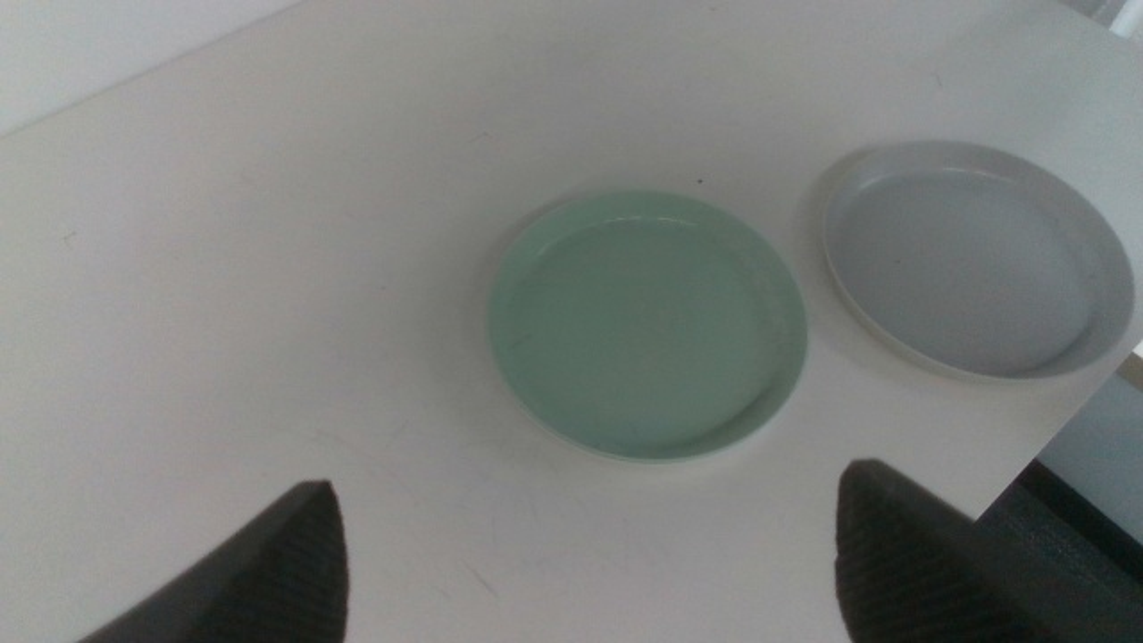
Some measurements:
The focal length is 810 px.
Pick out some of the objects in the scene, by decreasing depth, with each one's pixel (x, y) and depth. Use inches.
gray plate: [963, 258], 19.8 in
green plate: [633, 325], 18.3 in

